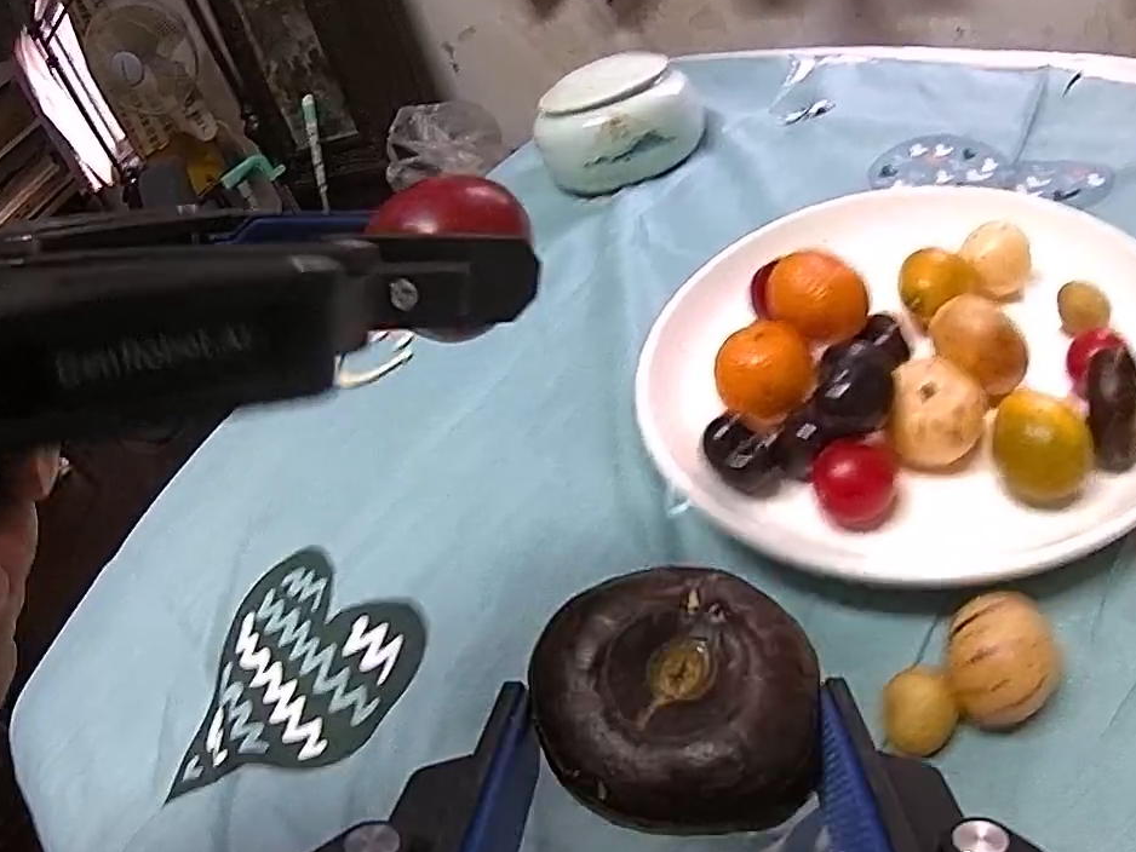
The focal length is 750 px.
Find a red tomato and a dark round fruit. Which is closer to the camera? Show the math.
Red tomato: pixel (854, 478), depth ≈ 26.2 cm
Dark round fruit: pixel (672, 685), depth ≈ 11.0 cm
Depths: 11.0 < 26.2
Closer: dark round fruit
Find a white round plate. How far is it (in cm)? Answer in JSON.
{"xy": [954, 527], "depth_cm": 26.5}
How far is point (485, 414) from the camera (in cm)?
39.9
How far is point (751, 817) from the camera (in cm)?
10.6
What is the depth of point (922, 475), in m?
0.28
